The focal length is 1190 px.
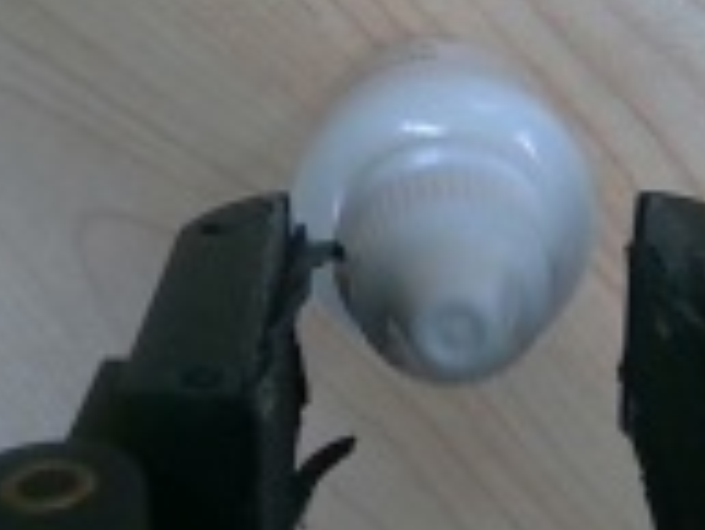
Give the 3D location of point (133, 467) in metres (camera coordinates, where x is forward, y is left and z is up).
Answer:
(0.073, 0.013, -0.012)

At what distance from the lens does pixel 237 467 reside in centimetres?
7.5

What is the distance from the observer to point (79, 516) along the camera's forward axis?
0.068 metres

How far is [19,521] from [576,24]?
0.113 metres

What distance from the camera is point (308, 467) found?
17.4 centimetres

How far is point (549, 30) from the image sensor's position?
159 millimetres

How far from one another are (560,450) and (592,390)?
10 millimetres

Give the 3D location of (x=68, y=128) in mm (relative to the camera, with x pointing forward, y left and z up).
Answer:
(165, 39, 19)

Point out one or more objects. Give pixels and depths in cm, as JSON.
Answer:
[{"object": "small white bottle", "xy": [450, 215], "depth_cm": 11.4}]

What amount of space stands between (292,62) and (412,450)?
0.193ft

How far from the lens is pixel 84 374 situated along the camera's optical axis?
0.174 meters

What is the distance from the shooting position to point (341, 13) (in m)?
0.159

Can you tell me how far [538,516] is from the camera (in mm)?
176

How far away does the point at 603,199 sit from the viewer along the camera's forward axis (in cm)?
16.4
